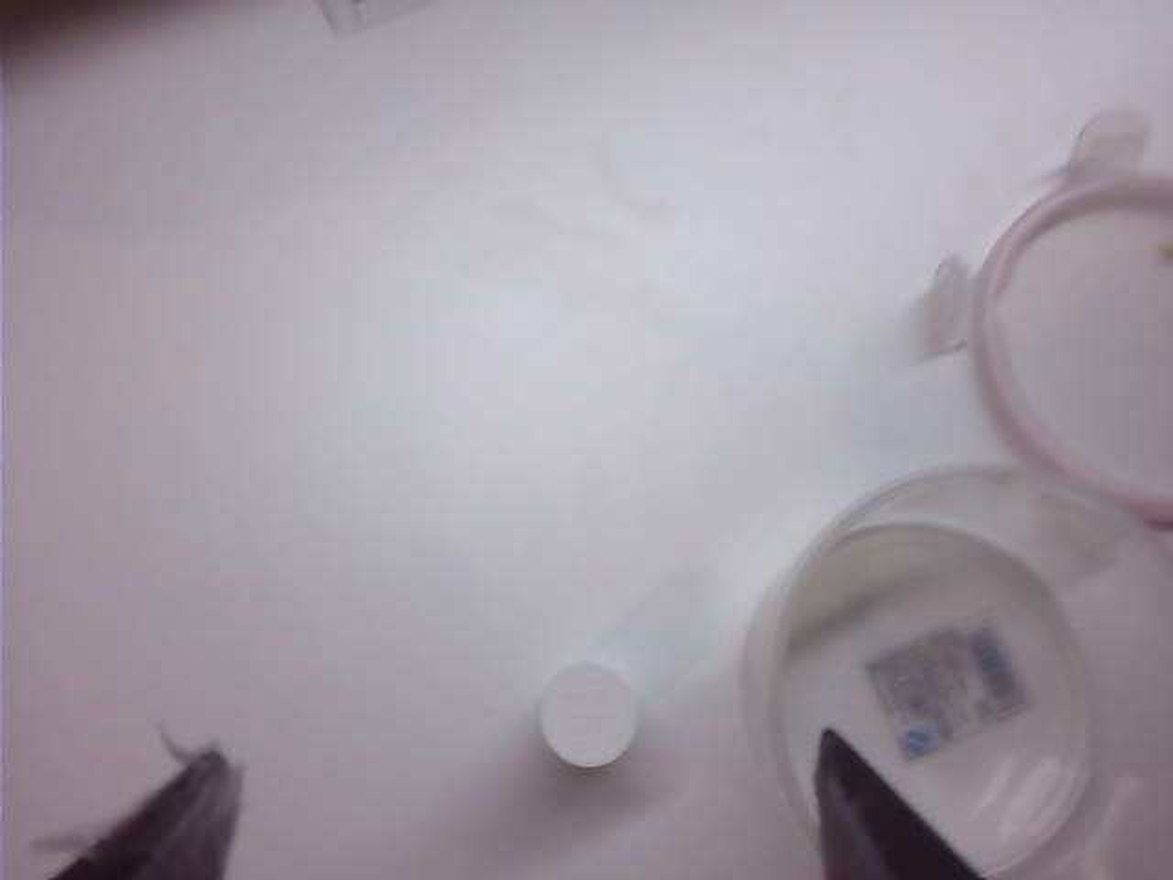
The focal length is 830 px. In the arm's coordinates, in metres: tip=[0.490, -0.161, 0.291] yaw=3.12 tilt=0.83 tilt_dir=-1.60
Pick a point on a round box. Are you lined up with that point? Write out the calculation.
Round box: at (935, 681)
Where the gripper would land if lowered straight down: (567, 740)
Offset right in the image ≈ 0.144 m
Offset up in the image ≈ 0.025 m
Image right, in the arm's axes = (cos(yaw), sin(yaw)) = (cos(3.12), sin(3.12)) = (-1.000, 0.022)
Image up, in the arm's axes = (-sin(yaw), cos(yaw)) = (-0.022, -1.000)
Move = offset right × image right + offset up × image up = 0.144 × (-1.000, 0.022) + 0.025 × (-0.022, -1.000) = (-0.145, -0.022) m
Target = tip + move = (0.490, -0.161) + (-0.145, -0.022) = (0.345, -0.183) m
Distance to move = √((-0.145)² + (-0.022)²) = 0.147 m
Lined up (within 0.02 m)? 0.147 ≥ 0.02, so no
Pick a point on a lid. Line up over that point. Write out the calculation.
Lid: at (1082, 351)
Where the gripper would land if lowered straight down: (567, 740)
Offset right in the image ≈ 0.216 m
Offset up in the image ≈ 0.163 m
Image right, in the arm's axes = (cos(yaw), sin(yaw)) = (cos(3.12), sin(3.12)) = (-1.000, 0.022)
Image up, in the arm's axes = (-sin(yaw), cos(yaw)) = (-0.022, -1.000)
Move = offset right × image right + offset up × image up = 0.216 × (-1.000, 0.022) + 0.163 × (-0.022, -1.000) = (-0.220, -0.158) m
Target = tip + move = (0.490, -0.161) + (-0.220, -0.158) = (0.270, -0.319) m
Distance to move = √((-0.220)² + (-0.158)²) = 0.271 m
Lined up before the move (within 0.02 m)? 0.271 ≥ 0.02, so no
